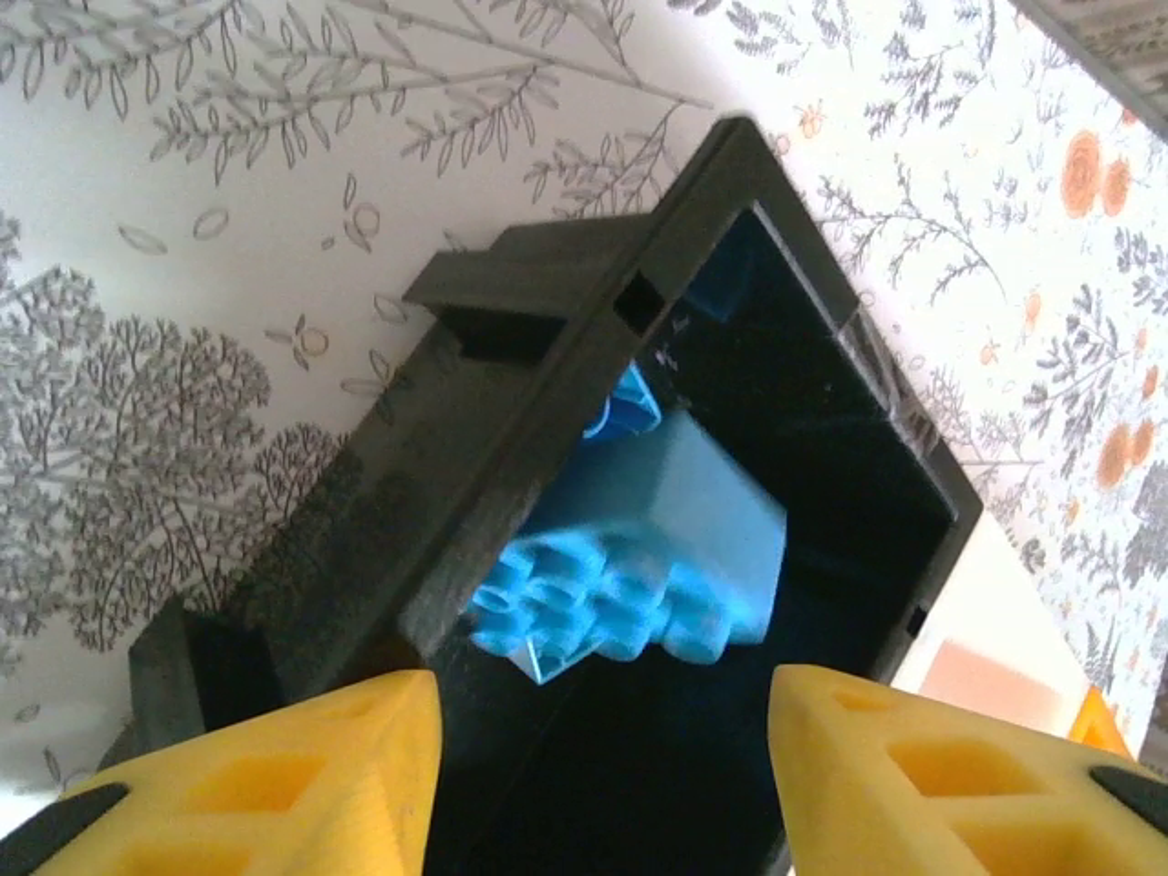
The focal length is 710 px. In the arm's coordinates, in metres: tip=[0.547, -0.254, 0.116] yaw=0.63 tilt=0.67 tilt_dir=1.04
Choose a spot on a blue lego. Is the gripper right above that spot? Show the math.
Blue lego: pixel (650, 542)
Where the gripper would land: (370, 526)
Offset right in the picture ≈ 0.029 m
Offset up in the picture ≈ 0.008 m (measured in the arm's xy plane; from this camera angle, the point appears below the landing spot)
Picture right, in the arm's axes = (cos(yaw), sin(yaw)) = (cos(0.63), sin(0.63)) = (0.808, 0.589)
Picture up, in the arm's axes = (-sin(yaw), cos(yaw)) = (-0.589, 0.808)
Move = offset right × picture right + offset up × picture up = 0.029 × (0.808, 0.589) + 0.008 × (-0.589, 0.808) = (0.019, 0.024) m
Goal = tip + move = (0.547, -0.254) + (0.019, 0.024) = (0.566, -0.230) m
Length of the move = √(0.019² + 0.024²) = 0.031 m
Lined up (within 0.02 m)? 0.031 ≥ 0.02, so no
